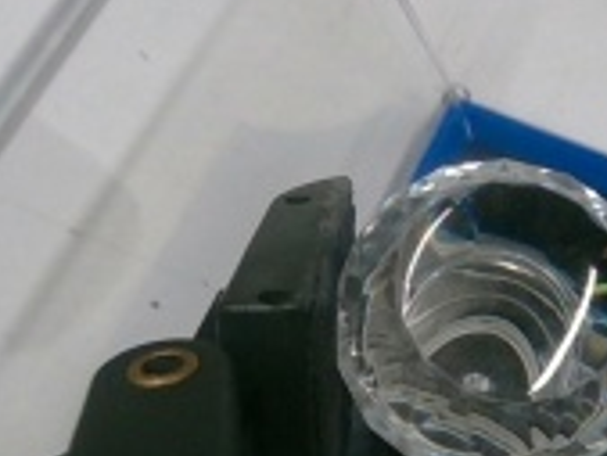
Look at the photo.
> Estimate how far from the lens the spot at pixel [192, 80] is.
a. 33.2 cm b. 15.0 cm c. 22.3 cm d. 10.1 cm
c.
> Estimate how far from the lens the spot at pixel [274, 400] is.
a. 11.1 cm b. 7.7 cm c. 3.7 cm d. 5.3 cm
b.
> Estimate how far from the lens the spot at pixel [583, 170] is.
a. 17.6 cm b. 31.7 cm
a.
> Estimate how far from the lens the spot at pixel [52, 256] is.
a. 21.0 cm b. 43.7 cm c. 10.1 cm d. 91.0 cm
a.
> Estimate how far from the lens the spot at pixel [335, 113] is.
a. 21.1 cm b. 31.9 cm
a.
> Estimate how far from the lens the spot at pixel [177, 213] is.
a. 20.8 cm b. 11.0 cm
a.
